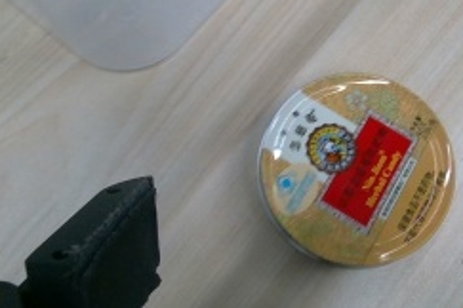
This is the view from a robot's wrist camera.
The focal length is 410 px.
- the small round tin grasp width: 68mm.
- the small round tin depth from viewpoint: 144mm.
